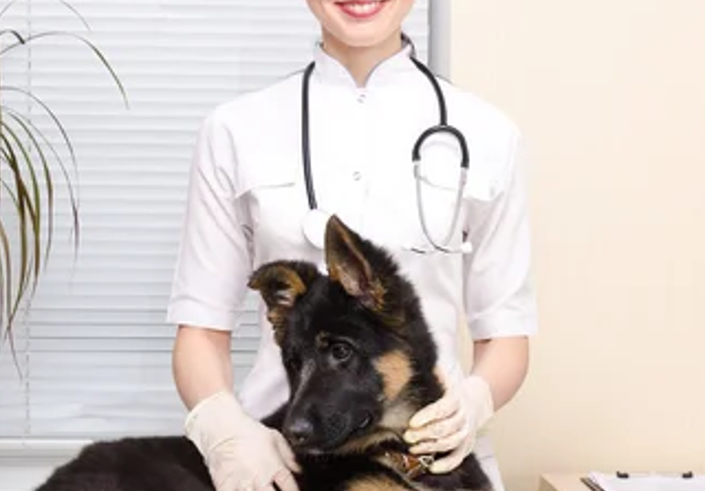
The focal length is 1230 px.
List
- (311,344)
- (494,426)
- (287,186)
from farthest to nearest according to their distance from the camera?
(494,426), (287,186), (311,344)

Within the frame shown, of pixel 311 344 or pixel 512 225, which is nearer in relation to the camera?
pixel 311 344

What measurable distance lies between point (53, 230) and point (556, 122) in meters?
1.26

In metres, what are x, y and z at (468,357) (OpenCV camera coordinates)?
(0.27, 0.26, 2.84)

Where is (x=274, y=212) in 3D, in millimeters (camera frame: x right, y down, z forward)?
(-115, -48, 1819)

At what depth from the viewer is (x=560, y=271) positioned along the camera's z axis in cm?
298

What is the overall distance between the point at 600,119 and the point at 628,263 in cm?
35

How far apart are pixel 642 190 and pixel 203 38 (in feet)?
3.76

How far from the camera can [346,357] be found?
1.42 m

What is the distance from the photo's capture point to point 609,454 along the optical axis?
2.98m

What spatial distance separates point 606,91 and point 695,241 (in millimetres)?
422

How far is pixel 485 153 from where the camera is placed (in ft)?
6.30

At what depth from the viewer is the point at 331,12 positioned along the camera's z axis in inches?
69.7

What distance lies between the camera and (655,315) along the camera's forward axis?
298 centimetres

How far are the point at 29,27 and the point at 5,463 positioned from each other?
1.09 m

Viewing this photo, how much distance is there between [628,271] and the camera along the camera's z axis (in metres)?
2.98

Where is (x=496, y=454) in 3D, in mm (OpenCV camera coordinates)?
(346, 502, 2939)

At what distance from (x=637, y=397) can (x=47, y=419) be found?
4.82 feet

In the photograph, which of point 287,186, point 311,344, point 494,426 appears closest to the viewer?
point 311,344

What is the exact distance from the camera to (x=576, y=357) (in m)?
2.97

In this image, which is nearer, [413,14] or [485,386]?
[485,386]

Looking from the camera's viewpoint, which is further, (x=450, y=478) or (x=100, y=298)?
(x=100, y=298)

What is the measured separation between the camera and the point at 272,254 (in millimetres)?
1846
